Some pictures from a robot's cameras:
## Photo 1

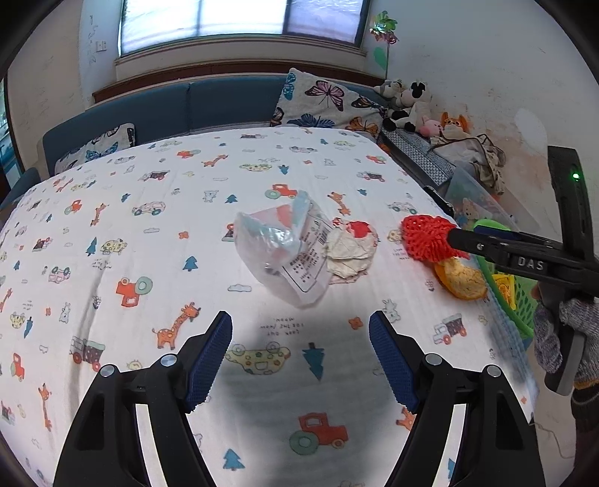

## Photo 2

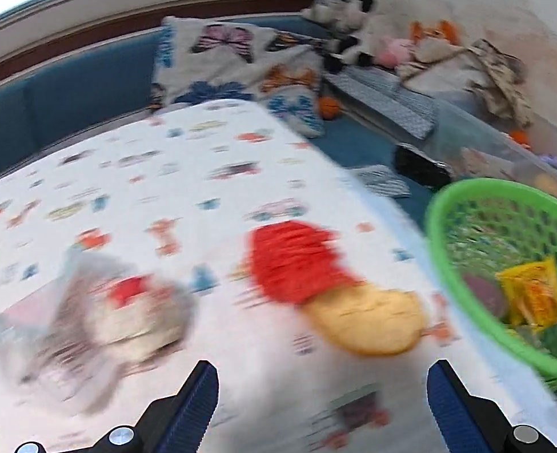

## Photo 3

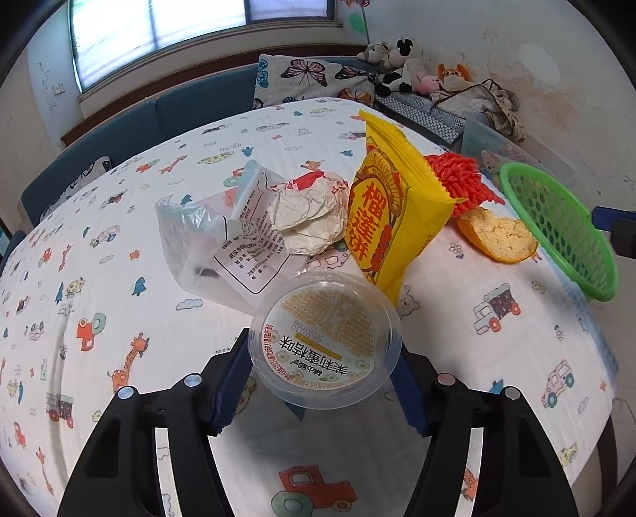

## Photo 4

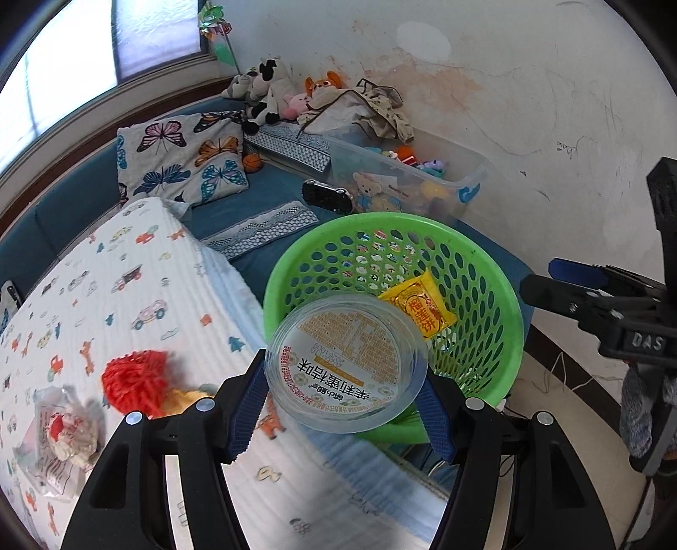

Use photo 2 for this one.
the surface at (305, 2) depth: 144.6 cm
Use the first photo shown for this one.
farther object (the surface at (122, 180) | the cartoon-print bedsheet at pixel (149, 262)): The surface at (122, 180)
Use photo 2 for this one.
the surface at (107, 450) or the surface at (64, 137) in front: The surface at (107, 450)
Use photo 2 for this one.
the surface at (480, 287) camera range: 42.8 cm
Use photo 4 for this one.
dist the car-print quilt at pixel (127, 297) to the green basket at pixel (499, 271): 45.4 cm
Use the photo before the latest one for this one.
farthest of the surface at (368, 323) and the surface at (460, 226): The surface at (460, 226)
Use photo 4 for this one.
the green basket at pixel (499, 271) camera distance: 26.9 cm
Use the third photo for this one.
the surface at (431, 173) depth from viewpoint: 9.1 cm
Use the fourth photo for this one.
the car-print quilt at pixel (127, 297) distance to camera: 24.4 cm
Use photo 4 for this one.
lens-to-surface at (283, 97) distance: 88.6 cm
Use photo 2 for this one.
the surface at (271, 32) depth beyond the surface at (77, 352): 93.8 cm
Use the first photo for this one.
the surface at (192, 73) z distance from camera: 94.8 cm
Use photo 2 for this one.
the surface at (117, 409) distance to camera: 18.4 cm
